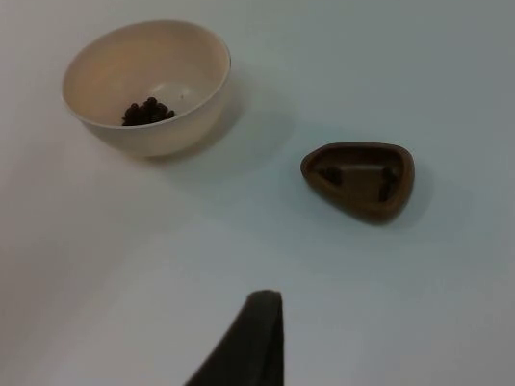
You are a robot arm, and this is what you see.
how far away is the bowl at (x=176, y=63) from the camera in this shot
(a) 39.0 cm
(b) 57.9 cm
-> b
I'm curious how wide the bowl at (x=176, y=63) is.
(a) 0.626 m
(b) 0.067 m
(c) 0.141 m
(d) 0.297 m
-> c
